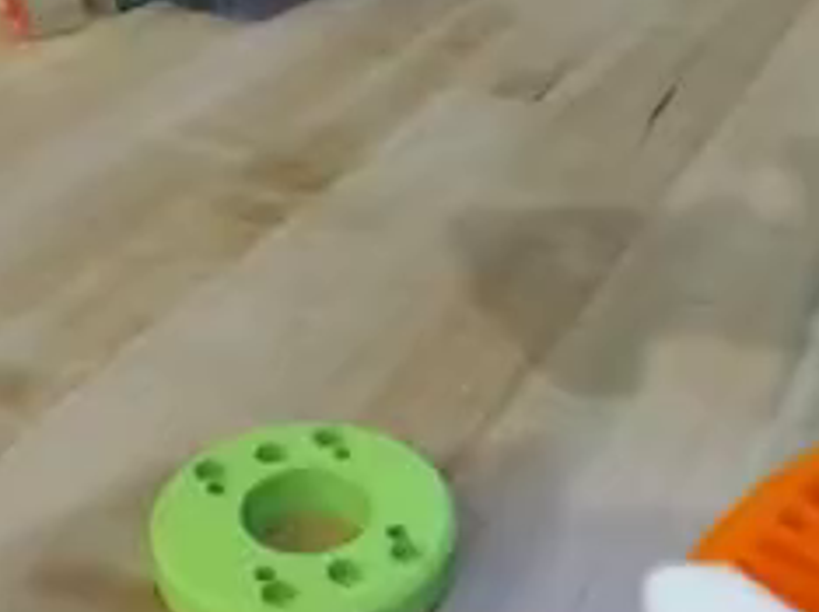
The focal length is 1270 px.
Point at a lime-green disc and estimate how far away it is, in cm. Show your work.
Position in the image: (302, 519)
Edges: (152, 543), (453, 543)
Size in pixels = 453 - 152 = 301 px
Actual size ≈ 8.4 cm
Distance = focal length × actual size / size in pixels = 1270 × 8.4 / 301 = 35.4 cm
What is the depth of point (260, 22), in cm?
70.7
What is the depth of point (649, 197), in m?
0.59
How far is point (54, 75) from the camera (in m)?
0.63
